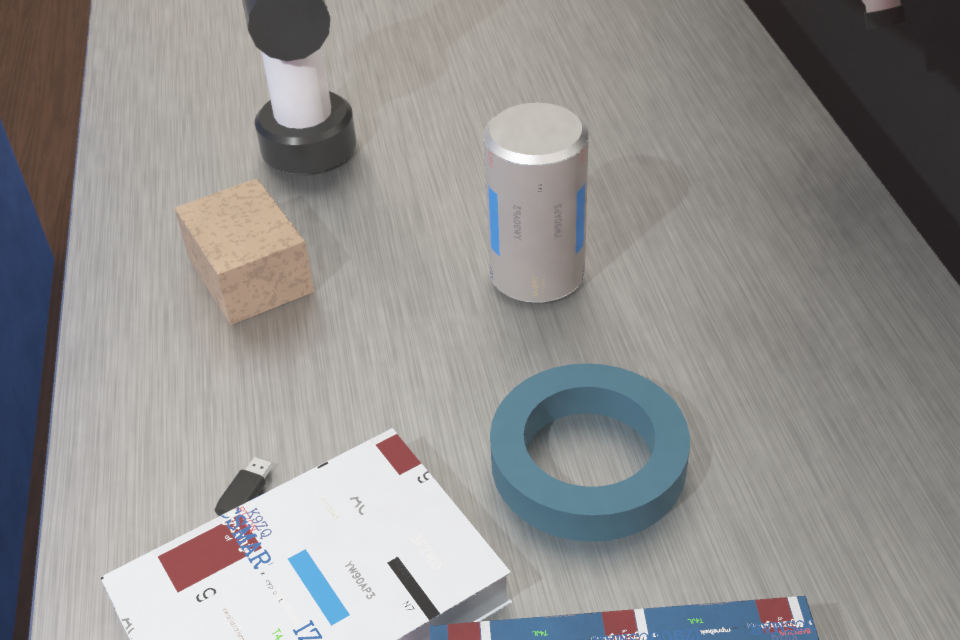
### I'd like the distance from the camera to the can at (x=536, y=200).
The can at (x=536, y=200) is at a depth of 72.6 centimeters.

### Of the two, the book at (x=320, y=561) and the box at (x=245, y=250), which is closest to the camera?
Of the two, the book at (x=320, y=561) and the box at (x=245, y=250), the one nearest the camera is the book.

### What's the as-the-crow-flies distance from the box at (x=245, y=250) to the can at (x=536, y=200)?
The direct distance between the box at (x=245, y=250) and the can at (x=536, y=200) works out to 19.8 centimeters.

